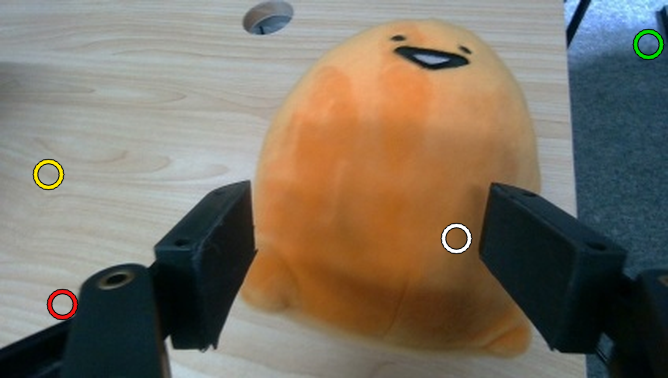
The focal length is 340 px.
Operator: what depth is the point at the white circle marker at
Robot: 10.7 cm
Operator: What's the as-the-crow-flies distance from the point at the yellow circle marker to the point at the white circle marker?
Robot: 31.8 cm
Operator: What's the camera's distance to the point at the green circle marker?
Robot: 98.3 cm
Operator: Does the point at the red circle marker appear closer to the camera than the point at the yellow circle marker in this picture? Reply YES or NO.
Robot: YES
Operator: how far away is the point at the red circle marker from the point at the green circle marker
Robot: 141.3 cm
